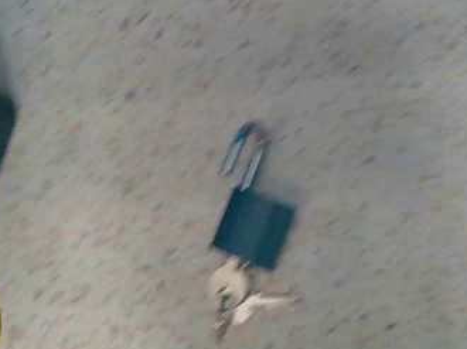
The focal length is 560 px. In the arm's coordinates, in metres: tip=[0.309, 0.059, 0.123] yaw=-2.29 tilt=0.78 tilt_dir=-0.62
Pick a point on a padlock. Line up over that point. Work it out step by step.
Padlock: at (255, 222)
Going straight down, the gripper lands at: (300, 286)
Gap right in the image ≈ -0.015 m
Gap up in the image ≈ 0.022 m
Image right, in the arm's axes = (cos(yaw), sin(yaw)) = (cos(-2.29), sin(-2.29)) = (-0.659, -0.752)
Image up, in the arm's axes = (-sin(yaw), cos(yaw)) = (0.752, -0.659)
Move = gap right × image right + gap up × image up = -0.015 × (-0.659, -0.752) + 0.022 × (0.752, -0.659) = (0.026, -0.003) m
Target = tip + move = (0.309, 0.059) + (0.026, -0.003) = (0.335, 0.056) m
Length of the move = √(0.026² + (-0.003)²) = 0.026 m
Lined up already (within 0.02 m)? 0.026 ≥ 0.02, so no
